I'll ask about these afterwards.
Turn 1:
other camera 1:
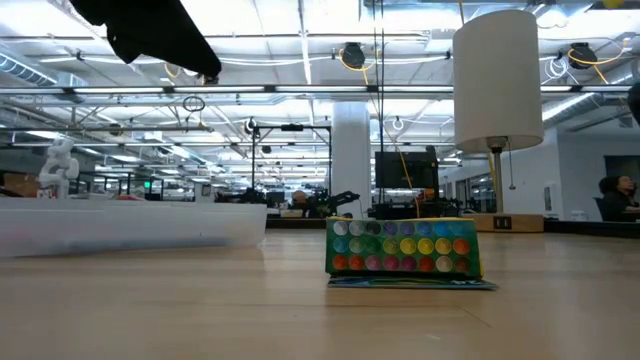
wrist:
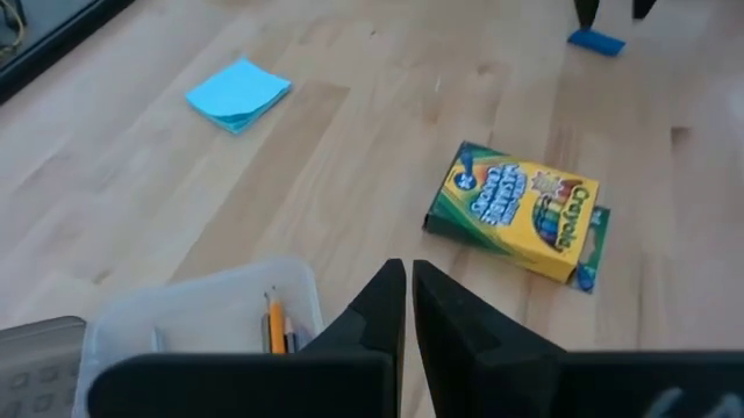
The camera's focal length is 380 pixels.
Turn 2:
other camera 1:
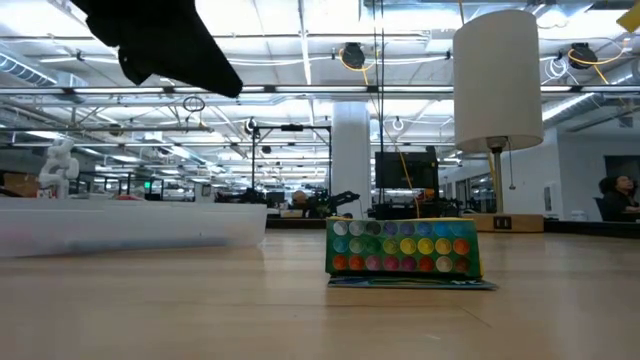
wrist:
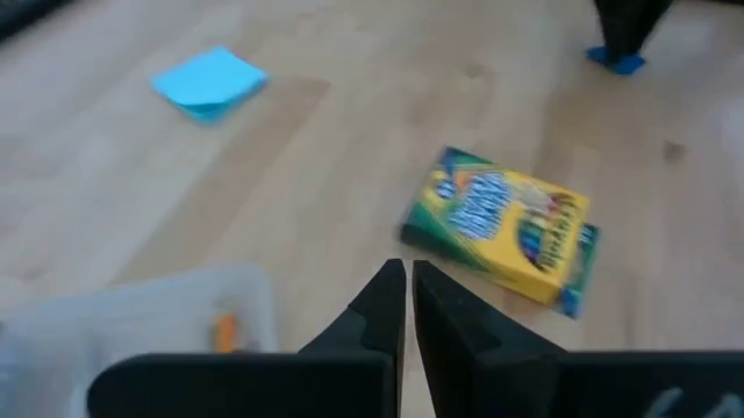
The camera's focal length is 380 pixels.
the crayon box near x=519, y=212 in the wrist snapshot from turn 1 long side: 12 centimetres.
